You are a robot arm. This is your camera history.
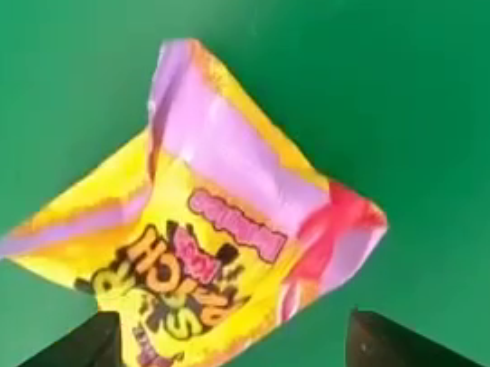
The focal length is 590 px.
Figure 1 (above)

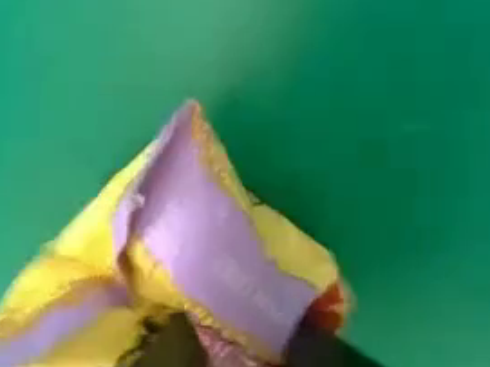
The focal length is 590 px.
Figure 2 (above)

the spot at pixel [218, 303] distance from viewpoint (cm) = 9
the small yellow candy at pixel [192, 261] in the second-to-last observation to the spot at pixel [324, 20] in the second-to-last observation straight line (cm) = 6
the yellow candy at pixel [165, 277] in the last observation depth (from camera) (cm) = 9
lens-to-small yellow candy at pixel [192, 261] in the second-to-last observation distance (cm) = 13
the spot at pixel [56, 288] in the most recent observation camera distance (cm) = 10
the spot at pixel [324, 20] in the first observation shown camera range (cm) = 14
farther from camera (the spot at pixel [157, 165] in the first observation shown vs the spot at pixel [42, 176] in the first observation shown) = spot at pixel [42, 176] in the first observation shown
